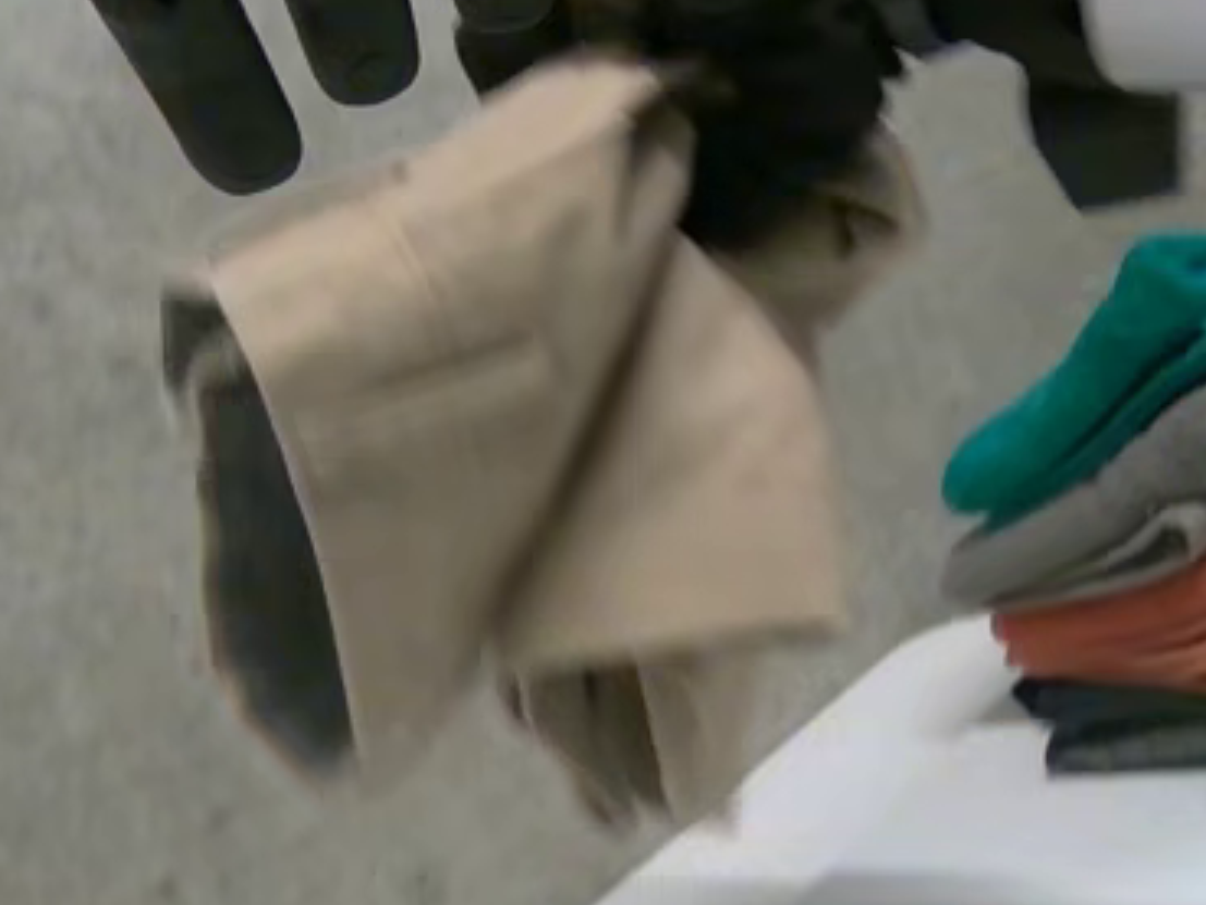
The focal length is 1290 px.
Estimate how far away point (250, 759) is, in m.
0.673
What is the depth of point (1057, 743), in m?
0.643
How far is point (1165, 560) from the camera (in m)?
0.585
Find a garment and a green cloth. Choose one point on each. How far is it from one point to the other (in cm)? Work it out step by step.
Garment: pixel (1194, 481), depth ~ 56.4 cm
Green cloth: pixel (1204, 308), depth ~ 54.9 cm
Gap in the image plane ~ 7.5 cm
Depth gap = 56.4 - 54.9 = 1.5 cm
Total distance = sqrt(gap in the image plane**2 + depth gap**2) = sqrt(7.5**2 + 1.5**2) = 7.6 cm
